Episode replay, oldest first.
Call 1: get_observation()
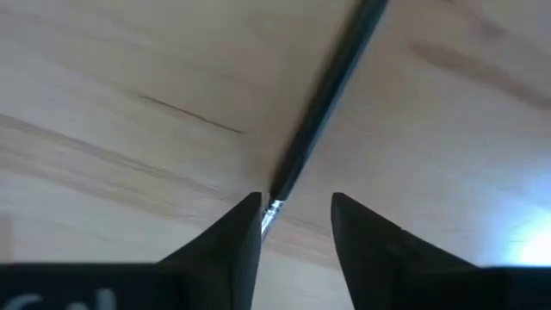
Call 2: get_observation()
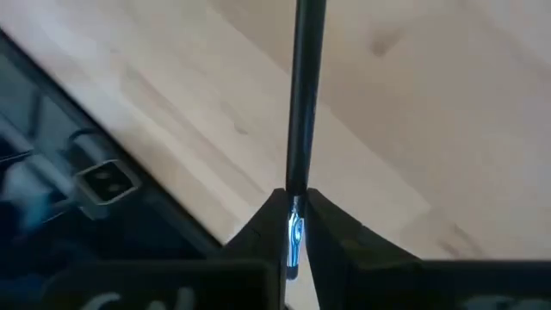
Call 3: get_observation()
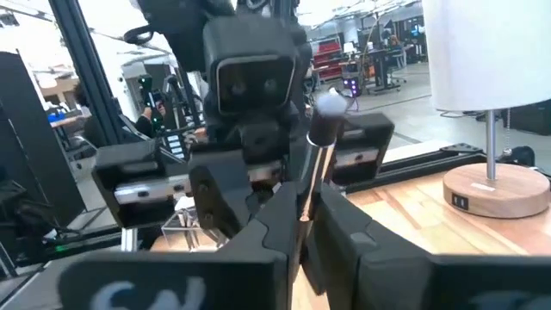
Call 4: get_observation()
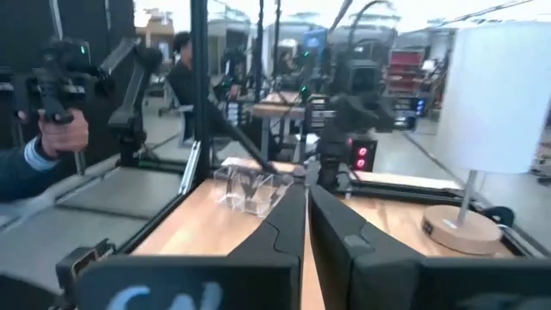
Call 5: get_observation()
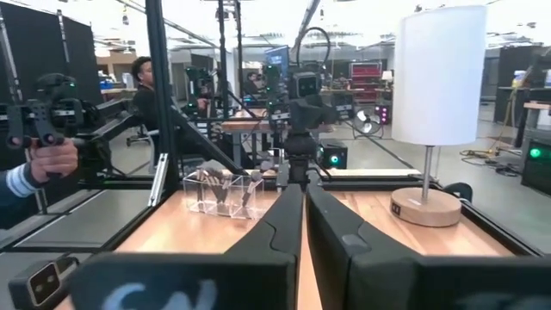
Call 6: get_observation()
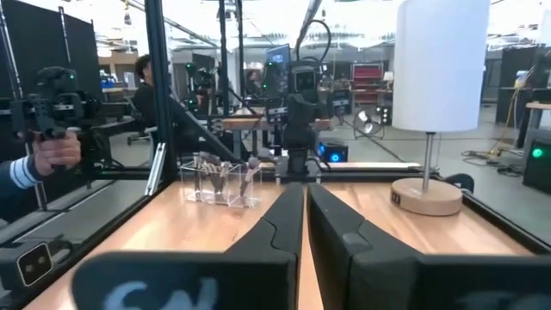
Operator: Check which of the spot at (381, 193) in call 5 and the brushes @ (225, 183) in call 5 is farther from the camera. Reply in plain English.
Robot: the spot at (381, 193) in call 5
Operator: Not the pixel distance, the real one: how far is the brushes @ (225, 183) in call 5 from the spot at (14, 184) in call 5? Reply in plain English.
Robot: Looks like 384 mm.
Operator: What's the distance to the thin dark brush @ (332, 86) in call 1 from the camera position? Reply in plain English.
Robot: Roughly 100 mm.
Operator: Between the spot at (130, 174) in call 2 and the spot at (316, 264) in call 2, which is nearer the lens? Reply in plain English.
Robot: Pretty sure it's the spot at (316, 264) in call 2.
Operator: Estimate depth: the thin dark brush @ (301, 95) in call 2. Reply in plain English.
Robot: It's 85 mm away.
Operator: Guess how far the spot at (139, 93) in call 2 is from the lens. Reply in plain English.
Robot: That's 252 mm.
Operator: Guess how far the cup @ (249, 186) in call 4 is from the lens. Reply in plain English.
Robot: 623 mm from the camera.
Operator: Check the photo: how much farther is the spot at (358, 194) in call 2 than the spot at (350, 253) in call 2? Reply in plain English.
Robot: That's about 143 mm.
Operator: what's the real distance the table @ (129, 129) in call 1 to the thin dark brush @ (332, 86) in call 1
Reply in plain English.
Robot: They're about 76 mm apart.
